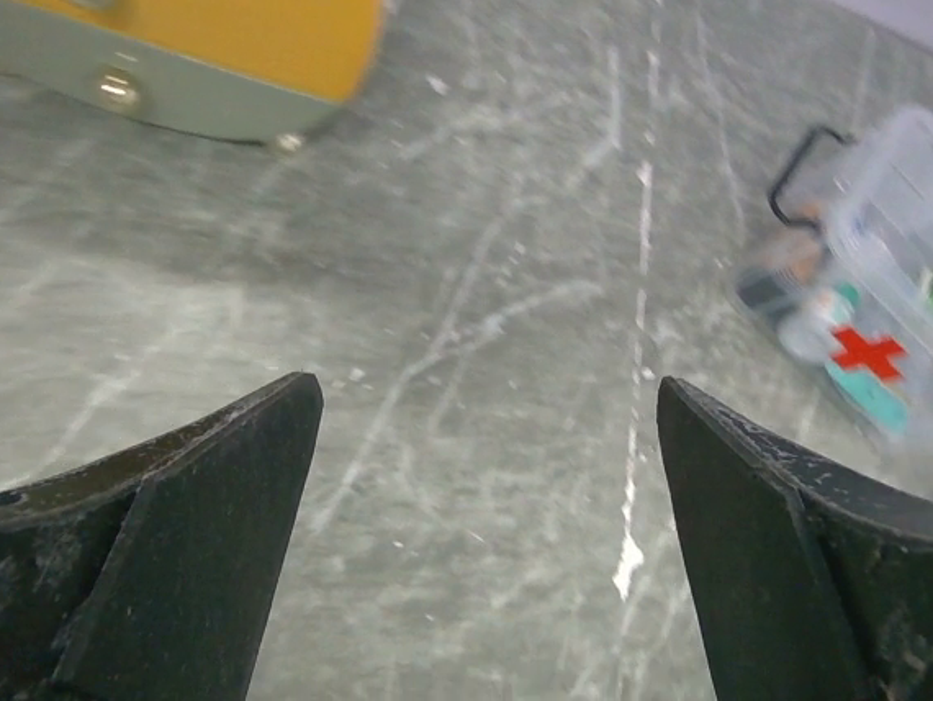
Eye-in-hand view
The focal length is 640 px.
fingertip-to-red cross distance = 40.0 cm
the organizer near (894, 284) sideways distance from gripper = Right 23.9 cm
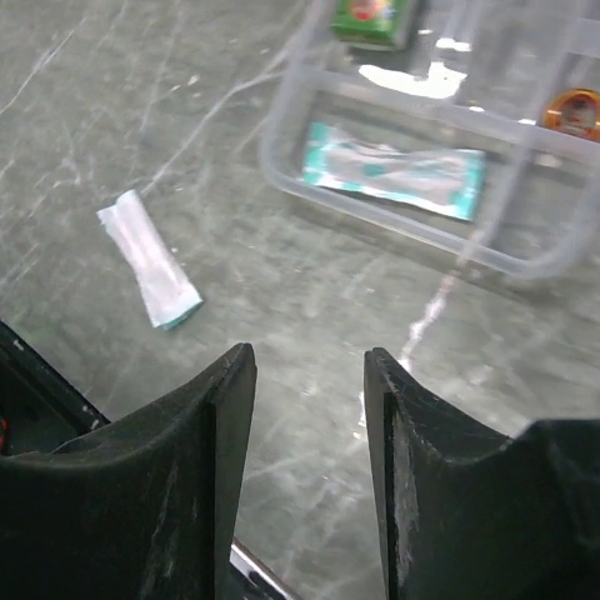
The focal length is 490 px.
fingertip-to-organizer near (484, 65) distance = 17.0 cm
the green medicine box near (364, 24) sideways distance from gripper = Right 2.0 cm
